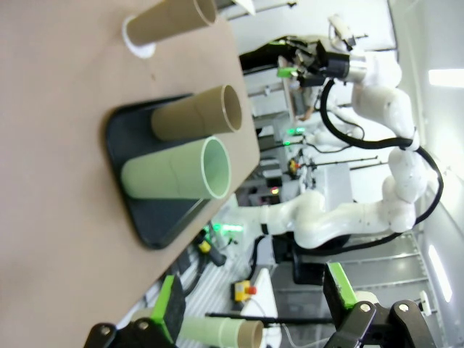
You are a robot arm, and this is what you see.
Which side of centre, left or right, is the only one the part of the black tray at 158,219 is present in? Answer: left
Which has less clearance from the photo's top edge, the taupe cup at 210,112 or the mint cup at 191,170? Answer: the taupe cup
